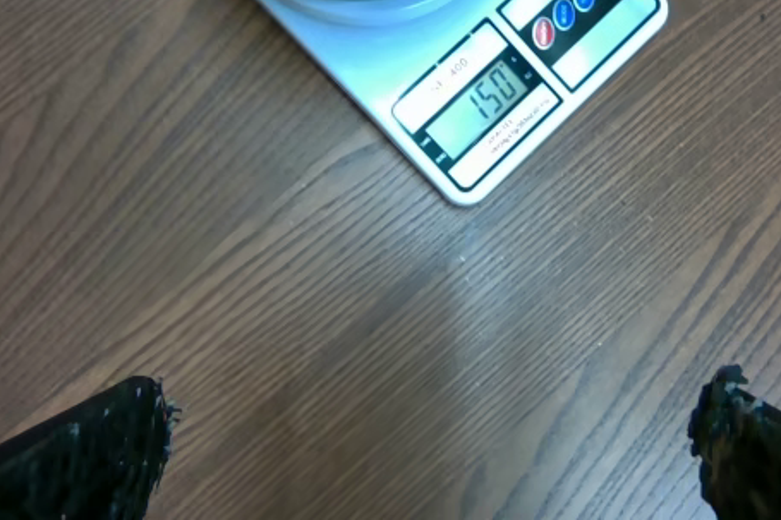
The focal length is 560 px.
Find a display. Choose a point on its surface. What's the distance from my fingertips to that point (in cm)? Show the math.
Where the fingertips would meet: at (439, 409), depth: about 9.5 cm
Display: at (496, 90), depth: about 27.0 cm
Ahead = object depth - fingertip depth = 27.0 - 9.5 = 17.5 cm
Right of the fingertips: about 2.6 cm
Down from the fingertips: about -9.3 cm
Straight-line distance = sqrt(ahead^2 + right^2 + down^2) = sqrt(17.5^2 + 2.6^2 + (-9.3)^2) = 20.0 cm
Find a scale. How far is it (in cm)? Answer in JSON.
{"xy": [474, 57], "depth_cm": 26.9}
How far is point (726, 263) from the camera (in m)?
0.284
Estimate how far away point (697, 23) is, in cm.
29.7
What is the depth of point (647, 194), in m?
0.286
